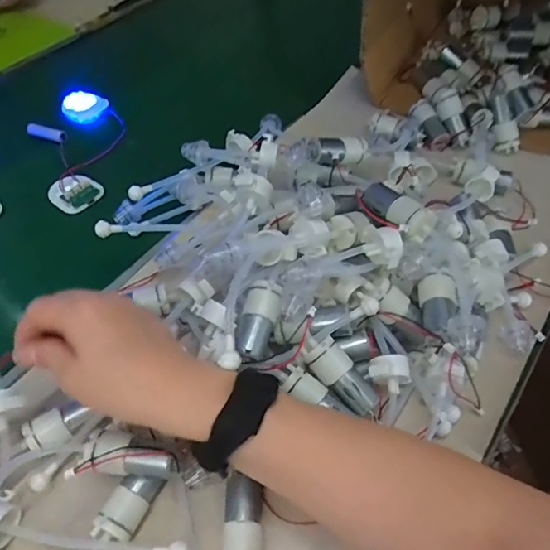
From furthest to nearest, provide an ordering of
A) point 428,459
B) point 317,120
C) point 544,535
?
point 317,120 → point 428,459 → point 544,535

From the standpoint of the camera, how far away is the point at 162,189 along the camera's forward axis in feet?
1.650

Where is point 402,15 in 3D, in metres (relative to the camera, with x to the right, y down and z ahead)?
(0.157, -0.319, 0.624)

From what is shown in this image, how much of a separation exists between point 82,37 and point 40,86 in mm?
168

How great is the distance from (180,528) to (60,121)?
535 mm

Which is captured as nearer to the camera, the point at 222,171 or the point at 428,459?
the point at 428,459

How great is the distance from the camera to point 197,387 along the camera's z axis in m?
0.279

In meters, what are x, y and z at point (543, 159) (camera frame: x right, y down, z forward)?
(0.295, -0.127, 0.551)

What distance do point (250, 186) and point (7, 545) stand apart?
0.303m

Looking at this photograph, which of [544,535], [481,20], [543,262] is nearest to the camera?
[544,535]

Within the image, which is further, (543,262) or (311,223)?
(543,262)

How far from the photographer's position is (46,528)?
13.05 inches

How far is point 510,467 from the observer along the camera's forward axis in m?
1.082

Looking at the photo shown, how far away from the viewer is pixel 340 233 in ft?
1.281

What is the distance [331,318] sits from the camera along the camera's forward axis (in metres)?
0.370

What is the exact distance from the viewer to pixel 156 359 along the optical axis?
11.03 inches

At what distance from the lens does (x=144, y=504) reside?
0.328 meters

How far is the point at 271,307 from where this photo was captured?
0.364 m

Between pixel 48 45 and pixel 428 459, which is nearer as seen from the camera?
pixel 428 459

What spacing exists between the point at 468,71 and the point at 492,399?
16.58 inches

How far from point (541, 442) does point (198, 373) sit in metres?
1.034

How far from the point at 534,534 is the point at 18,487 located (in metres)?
0.326

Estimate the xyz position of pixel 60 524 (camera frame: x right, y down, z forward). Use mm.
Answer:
(-146, 170, 334)
